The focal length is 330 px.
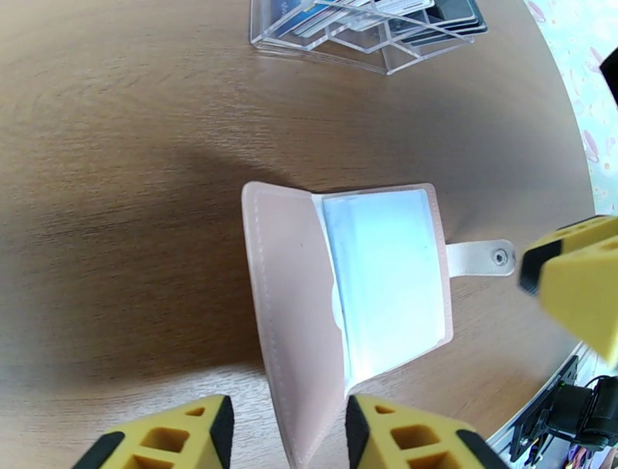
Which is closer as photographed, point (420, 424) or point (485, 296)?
point (420, 424)

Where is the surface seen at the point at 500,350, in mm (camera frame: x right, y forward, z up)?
(165, 210, -86)

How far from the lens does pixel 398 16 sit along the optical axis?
0.416 feet

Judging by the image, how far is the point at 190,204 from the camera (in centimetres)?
14.1

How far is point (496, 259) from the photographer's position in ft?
0.491

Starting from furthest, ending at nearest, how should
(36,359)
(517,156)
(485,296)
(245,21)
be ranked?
(517,156) > (485,296) > (245,21) > (36,359)

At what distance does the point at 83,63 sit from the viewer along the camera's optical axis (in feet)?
0.404

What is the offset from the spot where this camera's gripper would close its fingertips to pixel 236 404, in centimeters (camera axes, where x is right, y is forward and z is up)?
(-3.1, 5.2, -3.0)

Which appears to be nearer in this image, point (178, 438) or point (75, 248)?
point (178, 438)

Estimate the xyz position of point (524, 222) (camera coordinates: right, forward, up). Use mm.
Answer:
(198, 227, 18)

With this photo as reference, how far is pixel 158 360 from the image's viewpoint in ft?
0.433

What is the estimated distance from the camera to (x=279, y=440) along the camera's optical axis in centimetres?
14.9

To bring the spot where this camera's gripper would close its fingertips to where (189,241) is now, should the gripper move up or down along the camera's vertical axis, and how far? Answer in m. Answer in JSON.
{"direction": "up", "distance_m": 0.049}

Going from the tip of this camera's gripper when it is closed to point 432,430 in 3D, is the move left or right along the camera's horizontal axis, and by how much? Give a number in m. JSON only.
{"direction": "right", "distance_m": 0.031}

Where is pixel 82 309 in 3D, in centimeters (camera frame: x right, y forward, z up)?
(-9.6, 12.1, -3.0)

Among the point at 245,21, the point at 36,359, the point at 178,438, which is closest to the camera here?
the point at 178,438

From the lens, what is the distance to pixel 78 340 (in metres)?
0.119

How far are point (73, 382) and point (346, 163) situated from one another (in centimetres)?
18.0

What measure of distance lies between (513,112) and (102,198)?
334 mm

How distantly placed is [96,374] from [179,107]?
13.4 centimetres

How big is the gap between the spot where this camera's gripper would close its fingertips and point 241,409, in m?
0.069

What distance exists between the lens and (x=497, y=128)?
22.2 centimetres

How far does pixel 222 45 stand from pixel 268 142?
2.52 inches

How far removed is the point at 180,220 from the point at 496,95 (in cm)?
28.1

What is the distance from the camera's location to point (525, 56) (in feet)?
0.895

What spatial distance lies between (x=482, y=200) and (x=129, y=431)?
241 millimetres

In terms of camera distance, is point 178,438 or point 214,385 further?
point 214,385
